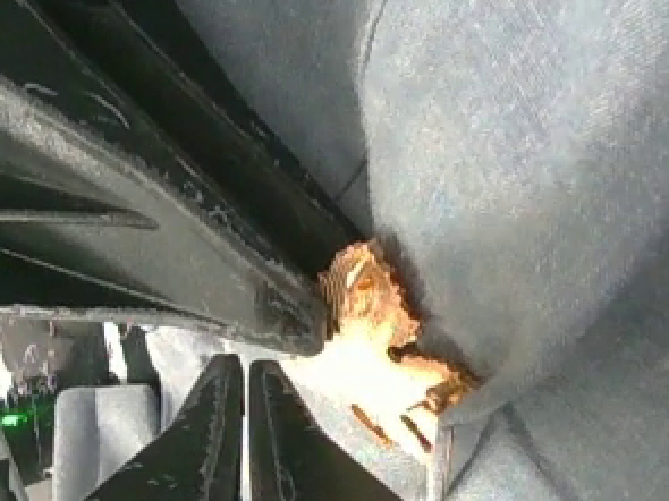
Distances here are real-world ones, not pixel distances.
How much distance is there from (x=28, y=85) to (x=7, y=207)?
1.13 inches

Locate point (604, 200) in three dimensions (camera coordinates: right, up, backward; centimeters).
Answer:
(3.0, 0.6, -10.2)

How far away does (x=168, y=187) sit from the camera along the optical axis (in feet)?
0.454

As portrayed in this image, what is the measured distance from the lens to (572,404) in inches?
4.96

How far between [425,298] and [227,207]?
3.5cm

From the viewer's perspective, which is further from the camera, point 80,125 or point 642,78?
point 80,125

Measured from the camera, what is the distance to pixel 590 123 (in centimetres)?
10.1

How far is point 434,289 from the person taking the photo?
139 millimetres

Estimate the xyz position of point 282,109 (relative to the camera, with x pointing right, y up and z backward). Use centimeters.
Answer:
(-1.0, 2.7, -17.1)

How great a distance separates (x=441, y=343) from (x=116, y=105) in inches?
2.51

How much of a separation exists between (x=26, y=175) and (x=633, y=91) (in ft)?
0.330

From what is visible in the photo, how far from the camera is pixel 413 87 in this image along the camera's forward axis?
0.128 metres

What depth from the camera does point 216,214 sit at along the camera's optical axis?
14.2 cm

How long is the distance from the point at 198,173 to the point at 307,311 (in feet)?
0.096

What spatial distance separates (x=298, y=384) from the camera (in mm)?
182

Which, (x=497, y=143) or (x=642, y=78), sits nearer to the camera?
(x=642, y=78)

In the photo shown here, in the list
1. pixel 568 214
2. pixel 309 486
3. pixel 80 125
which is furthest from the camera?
pixel 80 125

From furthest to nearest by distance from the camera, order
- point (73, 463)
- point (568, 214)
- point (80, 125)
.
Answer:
1. point (73, 463)
2. point (80, 125)
3. point (568, 214)

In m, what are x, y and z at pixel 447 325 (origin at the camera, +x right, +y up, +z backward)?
(0.017, -0.012, -0.140)

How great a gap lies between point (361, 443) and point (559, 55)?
0.093 meters

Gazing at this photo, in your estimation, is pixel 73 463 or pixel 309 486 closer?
pixel 309 486

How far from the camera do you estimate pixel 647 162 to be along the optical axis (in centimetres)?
9.5

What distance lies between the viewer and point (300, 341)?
153mm
